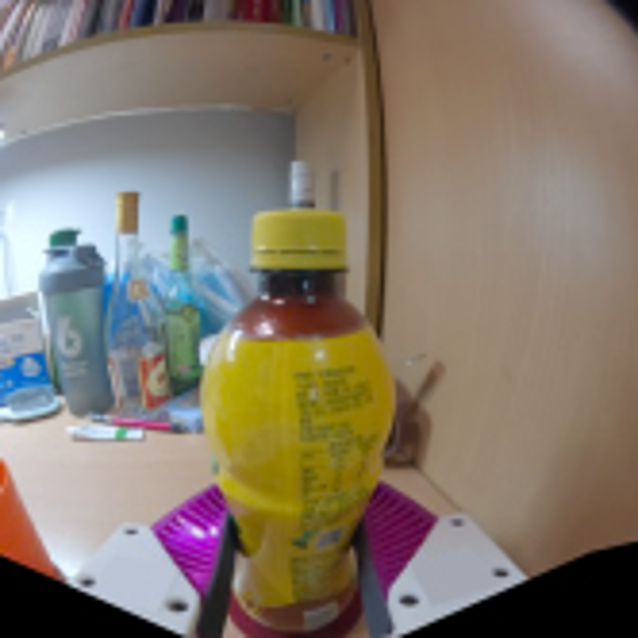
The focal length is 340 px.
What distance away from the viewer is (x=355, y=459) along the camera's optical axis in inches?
3.06

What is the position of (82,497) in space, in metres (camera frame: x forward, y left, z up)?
(0.210, 0.209, -0.156)

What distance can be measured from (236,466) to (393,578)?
0.174ft

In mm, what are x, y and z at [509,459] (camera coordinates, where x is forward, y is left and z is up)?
(199, -141, -98)

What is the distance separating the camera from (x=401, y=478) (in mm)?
289

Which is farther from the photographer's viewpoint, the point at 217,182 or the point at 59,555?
the point at 217,182

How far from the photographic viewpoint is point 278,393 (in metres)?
0.073

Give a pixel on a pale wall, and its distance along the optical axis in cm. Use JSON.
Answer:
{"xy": [536, 224], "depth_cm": 17.4}

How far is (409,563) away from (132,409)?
39.1cm

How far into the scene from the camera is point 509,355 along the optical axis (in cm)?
20.6

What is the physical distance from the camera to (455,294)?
0.838ft

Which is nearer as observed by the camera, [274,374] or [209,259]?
[274,374]

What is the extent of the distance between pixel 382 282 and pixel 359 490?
290 millimetres

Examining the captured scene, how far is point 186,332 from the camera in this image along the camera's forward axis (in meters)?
0.413

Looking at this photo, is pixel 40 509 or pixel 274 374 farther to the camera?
pixel 40 509

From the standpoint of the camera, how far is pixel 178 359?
0.410m

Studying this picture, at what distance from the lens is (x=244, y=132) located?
1.998 ft

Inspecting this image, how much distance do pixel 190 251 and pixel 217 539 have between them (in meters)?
0.395
